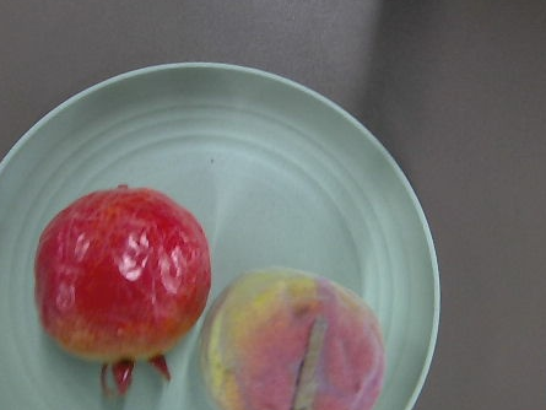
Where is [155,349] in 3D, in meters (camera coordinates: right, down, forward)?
(-0.050, 0.061, 0.237)

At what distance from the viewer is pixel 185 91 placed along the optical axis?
27.5 centimetres

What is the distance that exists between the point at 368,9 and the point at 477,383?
208 millimetres

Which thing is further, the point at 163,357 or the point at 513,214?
the point at 513,214

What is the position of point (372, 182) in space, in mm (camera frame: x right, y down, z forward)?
(49, -11, 282)

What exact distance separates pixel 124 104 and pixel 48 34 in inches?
2.32

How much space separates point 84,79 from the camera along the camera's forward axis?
0.286 m

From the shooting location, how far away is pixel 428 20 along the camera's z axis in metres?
0.307

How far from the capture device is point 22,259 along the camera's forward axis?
0.273 m

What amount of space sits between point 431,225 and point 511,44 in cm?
10.7

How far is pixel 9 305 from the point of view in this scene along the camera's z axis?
0.270 metres

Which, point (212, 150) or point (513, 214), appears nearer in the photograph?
point (212, 150)

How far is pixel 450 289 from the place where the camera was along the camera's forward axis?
1.005 ft

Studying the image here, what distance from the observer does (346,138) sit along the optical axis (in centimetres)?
28.1

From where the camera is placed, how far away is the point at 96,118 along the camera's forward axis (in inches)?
10.63

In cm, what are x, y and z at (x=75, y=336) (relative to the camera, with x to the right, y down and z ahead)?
(-8.0, 5.3, 22.5)

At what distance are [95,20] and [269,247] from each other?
0.483 ft

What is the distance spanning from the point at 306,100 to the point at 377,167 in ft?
0.157

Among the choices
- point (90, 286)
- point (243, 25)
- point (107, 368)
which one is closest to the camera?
point (90, 286)

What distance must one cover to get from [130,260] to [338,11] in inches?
6.80

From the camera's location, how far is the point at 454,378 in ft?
1.005

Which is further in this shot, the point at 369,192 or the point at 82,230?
the point at 369,192

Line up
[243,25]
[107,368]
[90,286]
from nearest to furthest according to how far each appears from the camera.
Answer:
[90,286], [107,368], [243,25]
